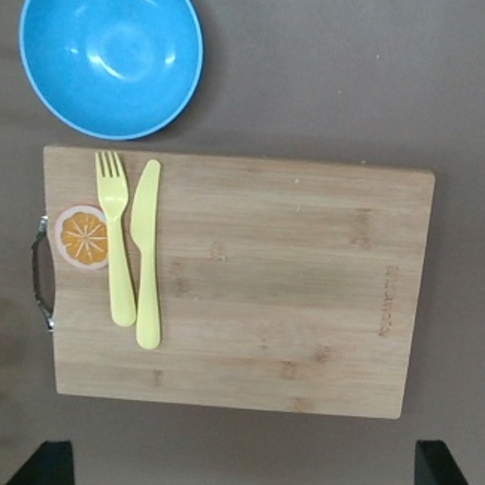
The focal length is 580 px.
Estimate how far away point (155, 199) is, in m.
0.49
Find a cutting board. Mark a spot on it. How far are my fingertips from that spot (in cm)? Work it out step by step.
Where the fingertips would meet: pixel (245, 453), depth ≈ 16.4 cm
Cutting board: pixel (241, 284), depth ≈ 51.4 cm
Forward = object depth - fingertip depth = 51.4 - 16.4 = 35.0 cm
Right of the fingertips ≈ -2.6 cm
Down from the fingertips ≈ -1.8 cm
Straight-line distance = sqrt(forward^2 + right^2 + down^2) = sqrt(35.0^2 + (-2.6)^2 + (-1.8)^2) = 35.1 cm
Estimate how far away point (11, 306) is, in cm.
53.9
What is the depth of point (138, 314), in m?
0.52
